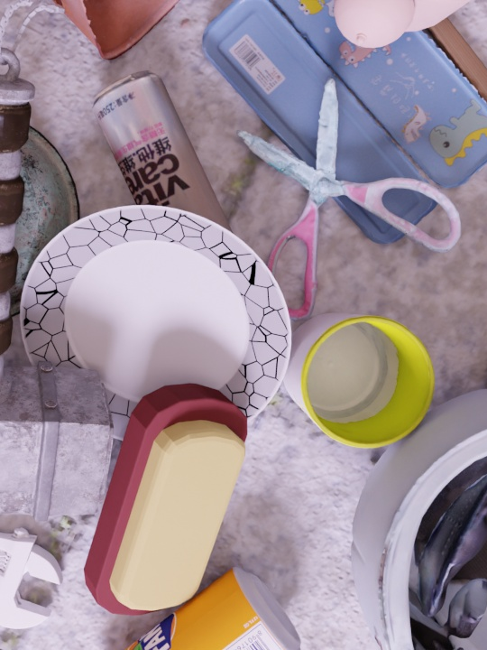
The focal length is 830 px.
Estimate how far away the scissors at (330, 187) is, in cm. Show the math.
Edges: (239, 132), (459, 237)
True size across the line of sight: about 17.1 cm
Apparent size = sqrt((459 - 239)^2 + (237 - 132)^2) = 244 px
Depth = focal length * true size / apparent size = 830 * 17.1 / 244 = 58.2 cm
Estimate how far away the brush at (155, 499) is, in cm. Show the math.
Edges: (202, 385), (126, 614)
True size across the line of sight: about 16.6 cm
Apparent size = sqrt((202 - 126)^2 + (614 - 385)^2) = 241 px
Depth = focal length * true size / apparent size = 830 * 16.6 / 241 = 57.2 cm
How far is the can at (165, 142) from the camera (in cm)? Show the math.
Edges: (151, 72), (224, 227)
True size across the line of sight: about 12.0 cm
Apparent size = sqrt((224 - 151)^2 + (227 - 72)^2) = 171 px
Depth = focal length * true size / apparent size = 830 * 12.0 / 171 = 58.2 cm
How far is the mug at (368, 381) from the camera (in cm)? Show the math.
Edges: (283, 380), (434, 380)
True size across the line of sight: about 10.2 cm
Apparent size = 434 - 283 = 151 px
Depth = focal length * true size / apparent size = 830 * 10.2 / 151 = 56.1 cm
